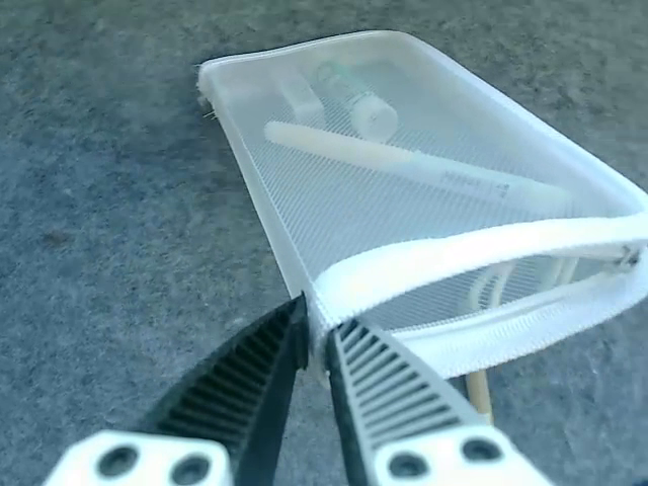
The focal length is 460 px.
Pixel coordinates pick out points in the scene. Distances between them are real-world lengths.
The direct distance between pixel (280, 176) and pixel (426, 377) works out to 6.1 inches.
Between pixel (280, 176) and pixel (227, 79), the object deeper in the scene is pixel (227, 79).
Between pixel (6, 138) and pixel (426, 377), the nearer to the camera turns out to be pixel (426, 377).
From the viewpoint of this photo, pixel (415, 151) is 9.3 inches away.
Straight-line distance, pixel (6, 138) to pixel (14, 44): 2.5 inches.
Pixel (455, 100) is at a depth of 10.5 inches.
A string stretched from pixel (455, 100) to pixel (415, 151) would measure 2.1 inches.
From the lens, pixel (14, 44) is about 11.5 inches away.
